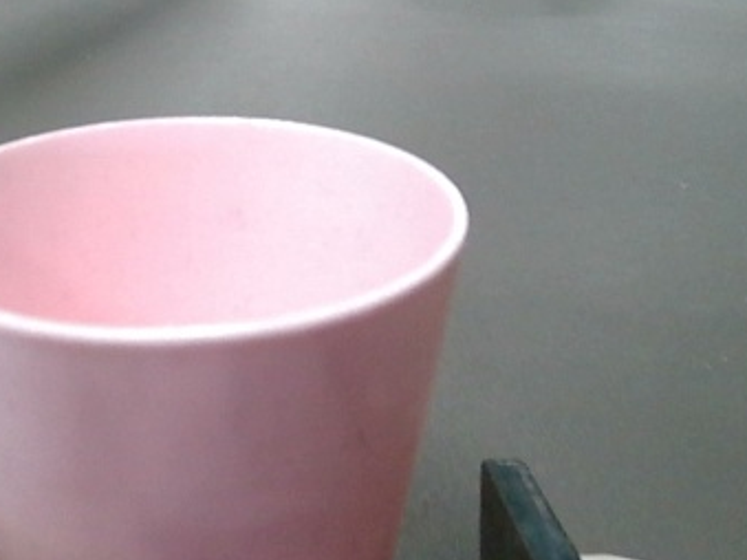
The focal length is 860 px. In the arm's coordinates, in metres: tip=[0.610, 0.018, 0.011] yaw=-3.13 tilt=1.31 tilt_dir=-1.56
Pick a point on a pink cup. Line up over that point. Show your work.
Pink cup: pixel (206, 444)
Going straight down, the gripper lands at: (240, 522)
Gap right in the image ~ 0.002 m
Gap up in the image ~ -0.062 m (measured in the arm's xy plane; from this camera angle, the point appears above the landing spot)
Image right, in the arm's axes = (cos(yaw), sin(yaw)) = (cos(-3.13), sin(-3.13)) = (-1.000, -0.012)
Image up, in the arm's axes = (-sin(yaw), cos(yaw)) = (0.012, -1.000)
Move = gap right * image right + gap up * image up = 0.002 * (-1.000, -0.012) + (-0.062) * (0.012, -1.000) = (-0.003, 0.062) m
Goal = tip + move = (0.610, 0.018) + (-0.003, 0.062) = (0.607, 0.080) m
Length of the move = sqrt((-0.003)**2 + 0.062**2) = 0.062 m
Lined up before moving (within 0.02 m)? 0.062 >= 0.02, so no
